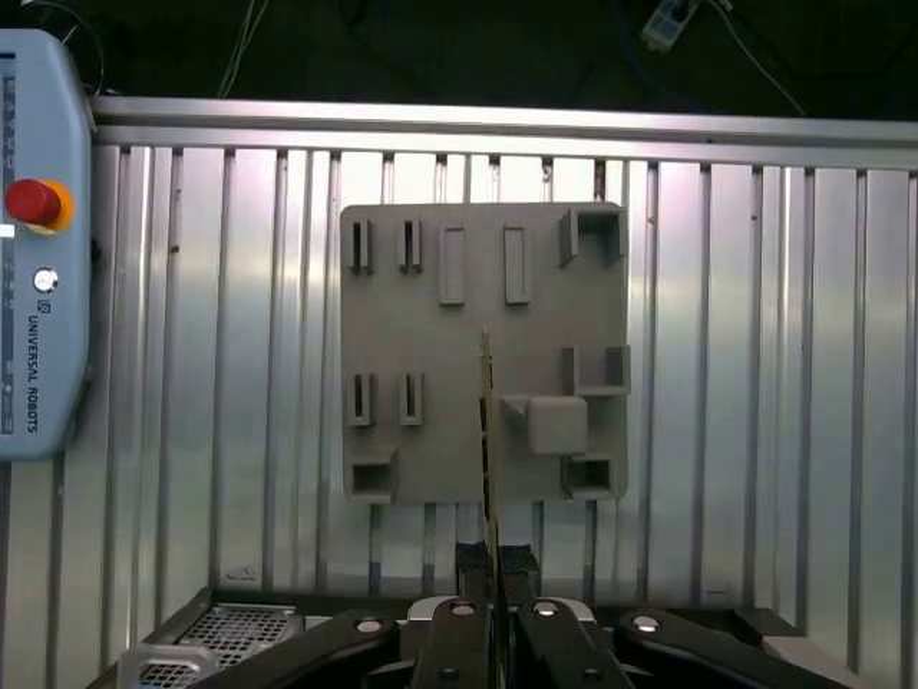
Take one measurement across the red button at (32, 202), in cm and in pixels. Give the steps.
Physical size ~ 2.8 cm
Edge pixels: (32, 180), (32, 223)
Apparent size = 223 - 180 = 43 px
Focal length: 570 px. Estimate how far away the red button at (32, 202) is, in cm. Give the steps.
Distance from the camera = focal length * physical size / apparent size = 570 * 2.8 / 43 = 37.1 cm
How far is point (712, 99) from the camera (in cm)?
127.6
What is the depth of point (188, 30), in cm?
127.8
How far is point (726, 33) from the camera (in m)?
1.276
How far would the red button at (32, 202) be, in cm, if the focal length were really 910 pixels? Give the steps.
Distance from the camera = focal length * physical size / apparent size = 910 * 2.8 / 43 = 59.3 cm
